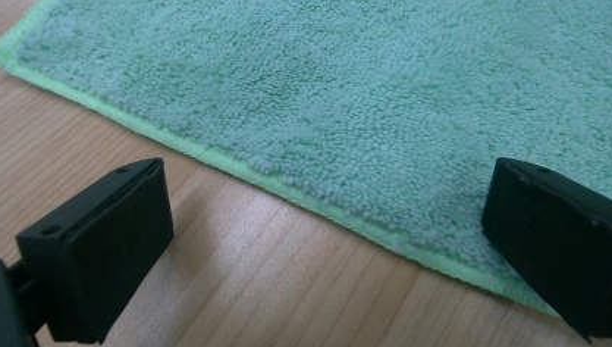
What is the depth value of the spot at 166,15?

130 mm.

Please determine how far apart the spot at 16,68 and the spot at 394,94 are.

About 144 mm, straight-line.

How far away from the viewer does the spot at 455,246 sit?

It's roughly 95 mm from the lens.

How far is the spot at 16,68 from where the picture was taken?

It's 123 mm away.

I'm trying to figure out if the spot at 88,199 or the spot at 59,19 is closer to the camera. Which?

The spot at 88,199 is closest.

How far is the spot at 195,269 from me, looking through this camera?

I'd say 95 mm.

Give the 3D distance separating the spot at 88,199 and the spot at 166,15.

That's roughly 97 mm.

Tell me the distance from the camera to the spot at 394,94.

Looks like 113 mm.

